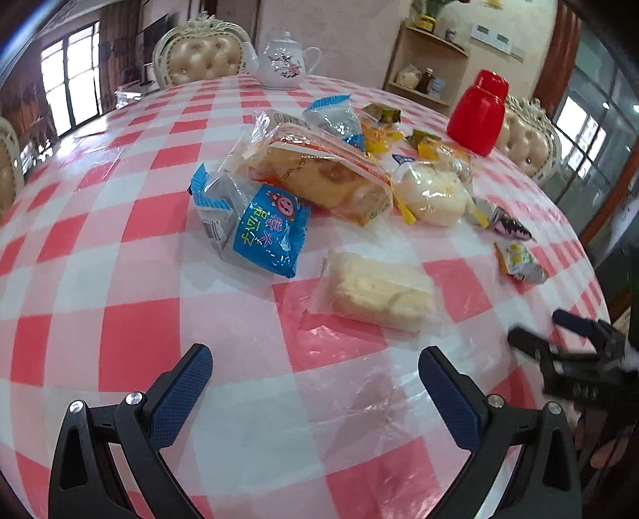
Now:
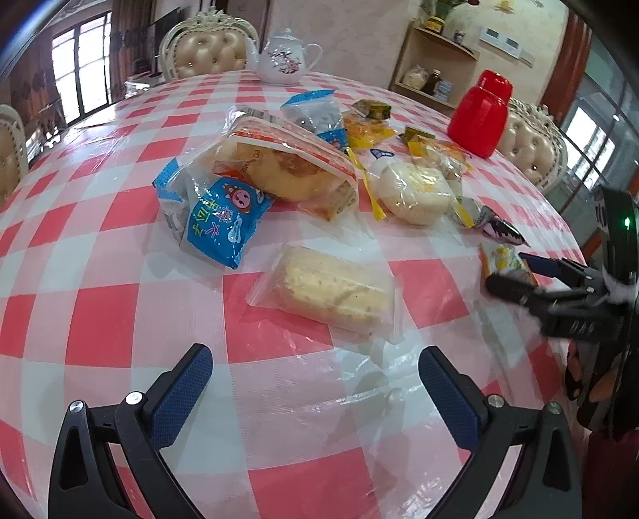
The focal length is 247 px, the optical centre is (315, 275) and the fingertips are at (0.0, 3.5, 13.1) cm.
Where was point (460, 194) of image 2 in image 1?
[473, 195]
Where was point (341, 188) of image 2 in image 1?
[373, 194]
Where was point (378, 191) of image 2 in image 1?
[406, 195]
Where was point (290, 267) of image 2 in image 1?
[345, 274]
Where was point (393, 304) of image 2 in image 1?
[437, 302]
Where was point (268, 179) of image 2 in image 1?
[308, 185]
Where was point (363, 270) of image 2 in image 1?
[404, 272]
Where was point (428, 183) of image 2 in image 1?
[448, 187]
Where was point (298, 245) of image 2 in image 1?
[344, 251]
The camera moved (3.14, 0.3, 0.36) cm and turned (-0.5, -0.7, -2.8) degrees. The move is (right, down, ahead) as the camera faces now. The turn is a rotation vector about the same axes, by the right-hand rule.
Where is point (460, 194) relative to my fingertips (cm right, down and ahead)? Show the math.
Match in image 1: (473, 195)
Lens distortion: too large to triangulate
Estimated depth ≈ 24.3 cm
Right of the camera ≈ 17.0 cm
Down from the camera ≈ -9.5 cm
From the fingertips = (right, down, depth) - fingertips = (17.0, -9.5, 24.3) - (0.0, 3.5, 13.1) = (17.0, -13.0, 11.2) cm
Would closing now pinch that exact spot? no
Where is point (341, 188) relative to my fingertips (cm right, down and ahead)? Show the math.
Match in image 1: (373, 194)
Lens distortion: too large to triangulate
Estimated depth ≈ 16.4 cm
Right of the camera ≈ 1.8 cm
Down from the camera ≈ -6.0 cm
From the fingertips = (right, down, depth) - fingertips = (1.8, -6.0, 16.4) - (0.0, 3.5, 13.1) = (1.8, -9.5, 3.3) cm
Would closing now pinch that exact spot? no
